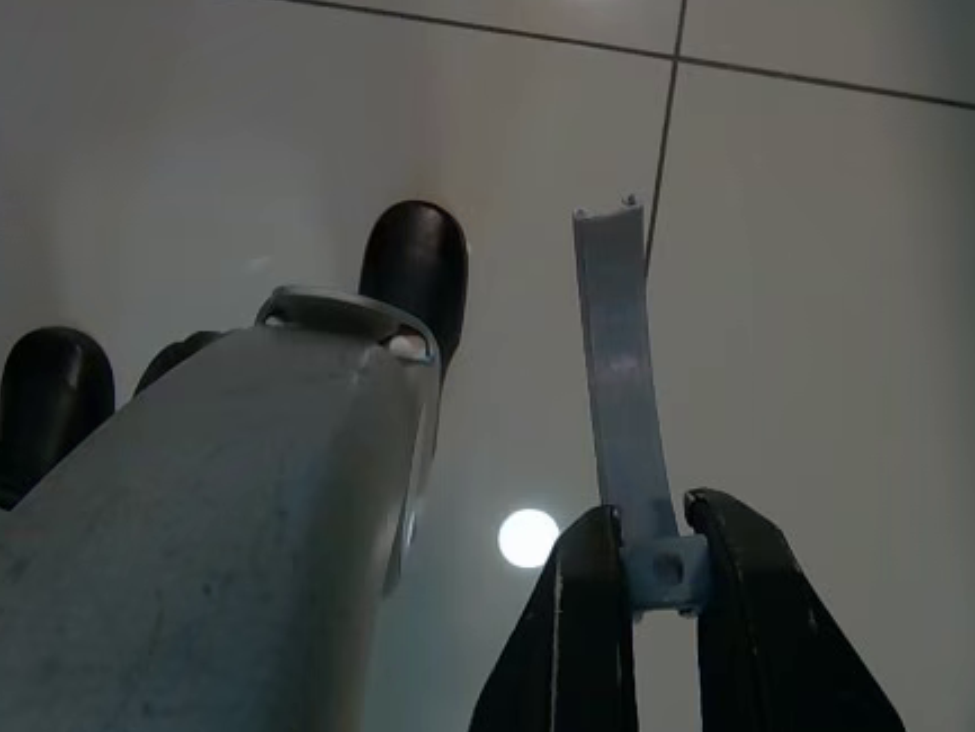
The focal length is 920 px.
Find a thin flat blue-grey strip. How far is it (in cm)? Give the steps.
Location: (620, 356)
Edges: (595, 214), (668, 608)
Size in pixels = √((668 - 595)² + (608 - 214)²) = 401 px
True size ≈ 4.9 cm
Distance from the camera = focal length × true size / size in pixels = 920 × 4.9 / 401 = 11.2 cm
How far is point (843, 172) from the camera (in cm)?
63.9
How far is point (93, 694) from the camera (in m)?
0.101
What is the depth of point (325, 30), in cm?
57.9
